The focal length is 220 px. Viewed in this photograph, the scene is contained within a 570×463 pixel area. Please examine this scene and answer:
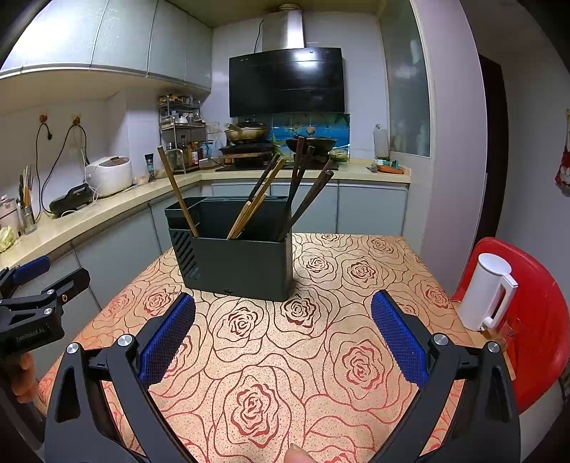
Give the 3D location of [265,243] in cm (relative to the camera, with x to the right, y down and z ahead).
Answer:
(-2.5, 1.4, 31.7)

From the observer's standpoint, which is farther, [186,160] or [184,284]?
[186,160]

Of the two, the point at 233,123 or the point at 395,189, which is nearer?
the point at 395,189

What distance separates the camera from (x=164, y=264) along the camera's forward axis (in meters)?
0.482

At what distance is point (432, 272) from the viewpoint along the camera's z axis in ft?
2.853

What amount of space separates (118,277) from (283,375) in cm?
79.1

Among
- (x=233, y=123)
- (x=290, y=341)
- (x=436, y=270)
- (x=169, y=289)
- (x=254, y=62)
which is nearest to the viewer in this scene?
(x=290, y=341)

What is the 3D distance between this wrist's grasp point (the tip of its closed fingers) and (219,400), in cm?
18.2

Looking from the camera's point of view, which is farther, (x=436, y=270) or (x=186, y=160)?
(x=186, y=160)

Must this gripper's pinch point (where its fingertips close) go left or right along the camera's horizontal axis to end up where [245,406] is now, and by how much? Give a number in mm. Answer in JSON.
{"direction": "left", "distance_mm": 42}

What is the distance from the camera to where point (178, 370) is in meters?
0.222

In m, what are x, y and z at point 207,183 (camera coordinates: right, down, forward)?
(-0.453, -0.300, 1.243)

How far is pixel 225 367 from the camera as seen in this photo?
237 mm

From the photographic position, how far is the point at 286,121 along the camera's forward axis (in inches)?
59.59

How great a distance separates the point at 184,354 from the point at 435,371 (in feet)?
0.991

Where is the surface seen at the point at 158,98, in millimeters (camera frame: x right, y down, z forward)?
(-880, -957, 1145)

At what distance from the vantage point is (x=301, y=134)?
1532 millimetres

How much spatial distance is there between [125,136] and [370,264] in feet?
4.717

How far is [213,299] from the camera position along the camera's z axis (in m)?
0.367

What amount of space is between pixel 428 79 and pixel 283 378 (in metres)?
1.066

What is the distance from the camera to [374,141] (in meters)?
1.401

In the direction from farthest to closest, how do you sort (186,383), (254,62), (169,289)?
(254,62), (169,289), (186,383)

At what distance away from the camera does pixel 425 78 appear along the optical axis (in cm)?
61.4

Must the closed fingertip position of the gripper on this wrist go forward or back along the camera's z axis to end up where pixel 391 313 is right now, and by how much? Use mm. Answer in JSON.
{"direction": "back", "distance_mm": 42}

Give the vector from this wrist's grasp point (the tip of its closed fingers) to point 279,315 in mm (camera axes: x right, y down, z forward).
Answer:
(-8, 92, 201)

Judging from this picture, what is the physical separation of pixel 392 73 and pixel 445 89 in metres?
0.714

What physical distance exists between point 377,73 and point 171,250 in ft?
5.706
